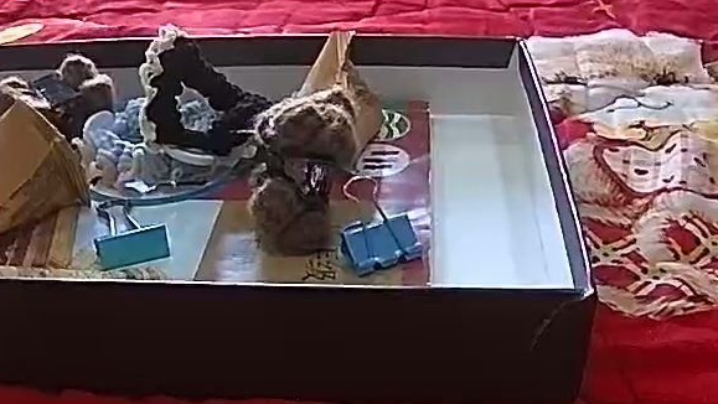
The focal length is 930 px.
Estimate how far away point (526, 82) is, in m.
0.416
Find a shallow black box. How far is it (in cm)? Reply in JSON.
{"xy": [132, 343], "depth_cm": 27.5}
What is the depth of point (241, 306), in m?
0.263
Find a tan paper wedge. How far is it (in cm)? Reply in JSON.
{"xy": [22, 170], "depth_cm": 34.8}
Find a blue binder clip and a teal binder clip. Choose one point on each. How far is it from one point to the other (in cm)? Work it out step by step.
Blue binder clip: at (380, 244), depth ≈ 33.1 cm
Teal binder clip: at (134, 247), depth ≈ 34.1 cm
Offset in the image plane ≈ 9.0 cm
Depth offset = 34.1 − 33.1 = 1.0 cm
Total distance = √(offset in the image plane² + depth offset²) = √(9.0² + 1.0²) = 9.1 cm
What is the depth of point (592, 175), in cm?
39.0
